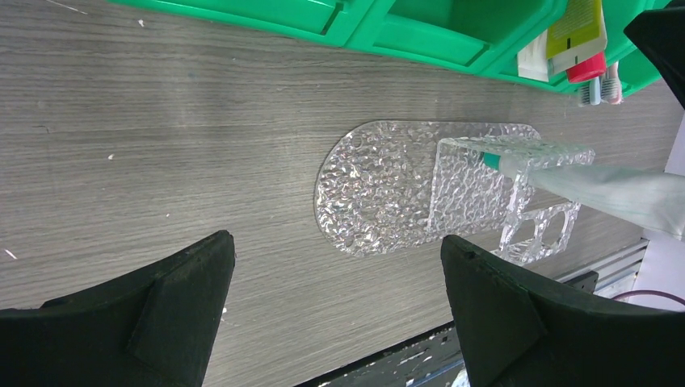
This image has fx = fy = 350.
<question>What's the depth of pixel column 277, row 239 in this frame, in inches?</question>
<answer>About 10.2 inches from the camera.</answer>
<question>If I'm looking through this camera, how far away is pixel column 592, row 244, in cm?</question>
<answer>Roughly 55.7 centimeters.</answer>
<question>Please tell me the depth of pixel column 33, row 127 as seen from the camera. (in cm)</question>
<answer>The depth is 17.0 centimeters.</answer>
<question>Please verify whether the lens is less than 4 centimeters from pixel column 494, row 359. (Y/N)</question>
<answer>N</answer>
